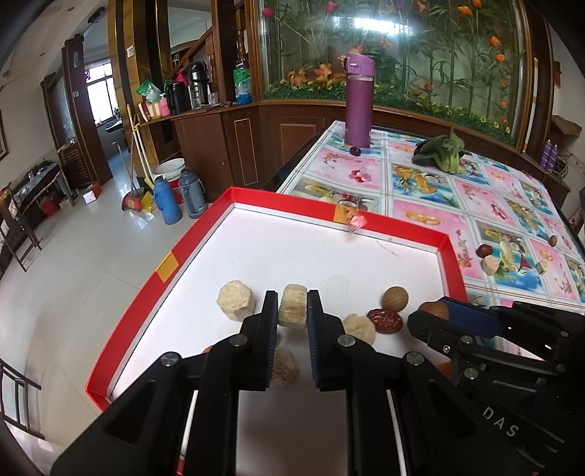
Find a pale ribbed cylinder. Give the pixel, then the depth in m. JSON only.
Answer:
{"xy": [292, 306], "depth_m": 0.110}

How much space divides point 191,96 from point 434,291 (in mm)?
1739

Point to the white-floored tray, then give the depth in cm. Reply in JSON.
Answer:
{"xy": [124, 331], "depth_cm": 12.9}

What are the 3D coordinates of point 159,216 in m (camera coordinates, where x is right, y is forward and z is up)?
(-1.073, 1.615, 0.208)

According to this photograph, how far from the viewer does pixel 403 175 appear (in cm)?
36.5

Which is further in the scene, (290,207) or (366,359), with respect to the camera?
(290,207)

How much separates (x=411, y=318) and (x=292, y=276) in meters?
0.108

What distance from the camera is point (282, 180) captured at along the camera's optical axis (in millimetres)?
351

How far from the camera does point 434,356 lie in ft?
0.446

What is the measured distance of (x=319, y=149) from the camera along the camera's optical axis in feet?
1.392

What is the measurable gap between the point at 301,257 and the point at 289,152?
51.38 inches

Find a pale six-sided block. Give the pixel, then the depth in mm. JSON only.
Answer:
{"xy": [236, 300], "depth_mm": 149}

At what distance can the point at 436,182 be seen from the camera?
1.145ft

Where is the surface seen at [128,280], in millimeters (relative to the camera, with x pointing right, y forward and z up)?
(-1014, 1127, -244)

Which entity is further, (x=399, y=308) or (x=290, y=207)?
(x=290, y=207)

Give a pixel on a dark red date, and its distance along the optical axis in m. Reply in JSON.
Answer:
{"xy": [384, 319], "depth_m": 0.150}

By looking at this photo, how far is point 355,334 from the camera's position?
0.140 metres

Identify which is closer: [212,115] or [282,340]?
[282,340]

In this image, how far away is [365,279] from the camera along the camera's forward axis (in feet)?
0.644

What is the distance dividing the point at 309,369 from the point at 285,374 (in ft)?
0.084

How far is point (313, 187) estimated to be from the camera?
31.8cm
